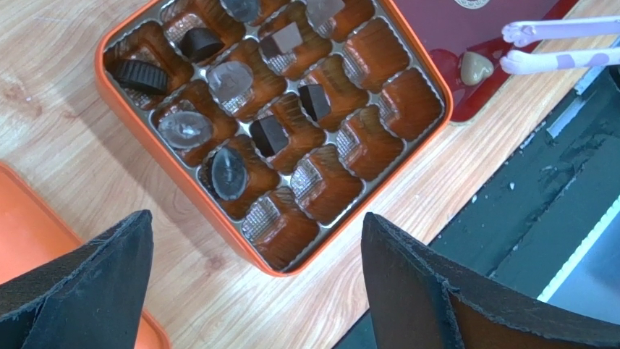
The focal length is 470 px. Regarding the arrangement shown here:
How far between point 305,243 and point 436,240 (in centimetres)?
15.0

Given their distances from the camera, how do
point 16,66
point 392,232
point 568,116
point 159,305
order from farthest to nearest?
point 568,116, point 159,305, point 16,66, point 392,232

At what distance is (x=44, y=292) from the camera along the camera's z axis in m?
0.08

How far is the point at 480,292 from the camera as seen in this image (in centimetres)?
8.9

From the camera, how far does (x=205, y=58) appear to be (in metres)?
0.31

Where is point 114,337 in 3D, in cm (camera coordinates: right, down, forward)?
(-4.5, 3.8, 10.5)

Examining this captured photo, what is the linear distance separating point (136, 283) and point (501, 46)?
15.96 inches

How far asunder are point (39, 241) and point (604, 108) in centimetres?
51.8

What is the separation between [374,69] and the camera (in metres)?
0.35

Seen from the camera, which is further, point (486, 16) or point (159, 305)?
point (486, 16)

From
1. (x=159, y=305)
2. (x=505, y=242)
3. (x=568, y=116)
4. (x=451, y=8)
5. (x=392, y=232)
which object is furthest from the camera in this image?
(x=568, y=116)

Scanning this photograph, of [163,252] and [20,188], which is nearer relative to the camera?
[20,188]

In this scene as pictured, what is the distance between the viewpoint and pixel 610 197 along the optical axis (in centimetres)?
49.3

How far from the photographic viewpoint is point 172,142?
298mm

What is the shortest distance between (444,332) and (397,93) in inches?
11.15

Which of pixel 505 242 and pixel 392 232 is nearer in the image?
pixel 392 232

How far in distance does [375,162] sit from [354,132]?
0.100 ft

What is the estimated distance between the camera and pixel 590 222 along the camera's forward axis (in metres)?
0.48

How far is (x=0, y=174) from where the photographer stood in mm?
272

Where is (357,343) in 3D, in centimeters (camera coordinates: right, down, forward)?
(3.7, 13.5, 38.2)

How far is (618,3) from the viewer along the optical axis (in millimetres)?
503

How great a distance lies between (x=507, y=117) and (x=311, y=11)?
218 mm

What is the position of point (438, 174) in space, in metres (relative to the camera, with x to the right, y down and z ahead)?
(0.107, 0.000, 0.414)
